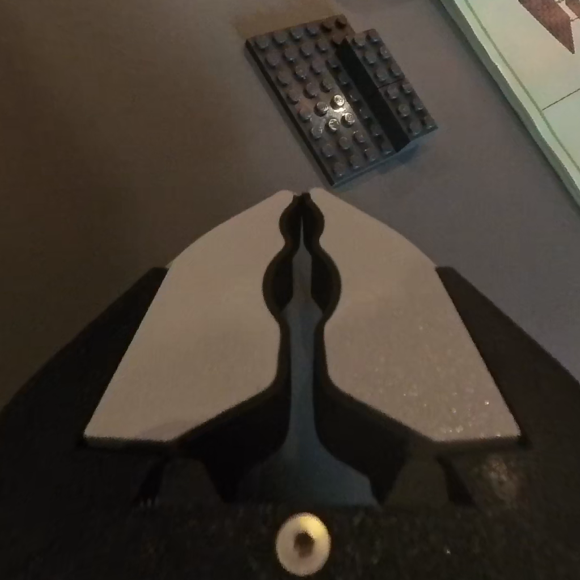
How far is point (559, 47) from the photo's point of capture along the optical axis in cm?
21.9

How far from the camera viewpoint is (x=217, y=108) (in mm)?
154

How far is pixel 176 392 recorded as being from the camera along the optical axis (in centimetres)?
7.4

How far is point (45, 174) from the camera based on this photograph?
0.434 ft

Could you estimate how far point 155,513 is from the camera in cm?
5.7

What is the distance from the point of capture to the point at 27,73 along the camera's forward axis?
135mm

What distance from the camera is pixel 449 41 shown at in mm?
199

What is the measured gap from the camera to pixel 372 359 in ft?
0.26

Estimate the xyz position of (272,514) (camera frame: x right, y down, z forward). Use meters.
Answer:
(-0.002, 0.025, 0.057)

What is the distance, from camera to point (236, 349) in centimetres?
8.0
